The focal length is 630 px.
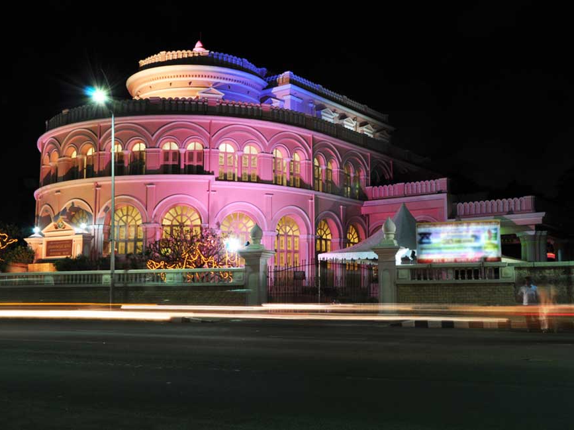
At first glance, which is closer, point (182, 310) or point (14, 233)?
point (182, 310)

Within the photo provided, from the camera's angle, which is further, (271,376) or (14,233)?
(14,233)

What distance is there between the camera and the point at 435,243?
21.2 metres

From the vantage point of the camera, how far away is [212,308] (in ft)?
68.7

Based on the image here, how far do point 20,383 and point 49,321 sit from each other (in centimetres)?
1167

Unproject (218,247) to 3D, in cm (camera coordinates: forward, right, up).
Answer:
(2919, -318, -151)

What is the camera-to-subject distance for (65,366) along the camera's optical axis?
28.6 feet

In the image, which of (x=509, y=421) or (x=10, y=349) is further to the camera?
(x=10, y=349)

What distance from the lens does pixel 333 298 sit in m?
26.4

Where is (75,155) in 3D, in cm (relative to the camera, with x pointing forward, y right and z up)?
(3489, -1162, 326)

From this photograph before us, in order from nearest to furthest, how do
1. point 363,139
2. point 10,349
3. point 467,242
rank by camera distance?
point 10,349
point 467,242
point 363,139

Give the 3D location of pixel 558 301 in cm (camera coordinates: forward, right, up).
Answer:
(1927, 834, -267)

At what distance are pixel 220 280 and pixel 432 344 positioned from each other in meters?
13.6

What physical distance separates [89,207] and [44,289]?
25.1ft

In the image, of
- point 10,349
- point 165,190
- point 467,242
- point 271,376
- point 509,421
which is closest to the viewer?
point 509,421

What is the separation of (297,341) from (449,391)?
5.36 meters

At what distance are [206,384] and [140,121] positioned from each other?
2751 cm

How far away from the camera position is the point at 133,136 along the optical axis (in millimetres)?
33149

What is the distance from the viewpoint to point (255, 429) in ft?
17.1

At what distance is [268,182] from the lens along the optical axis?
34.1 m

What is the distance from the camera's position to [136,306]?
2211 centimetres

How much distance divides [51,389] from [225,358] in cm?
271

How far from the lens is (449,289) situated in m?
20.6
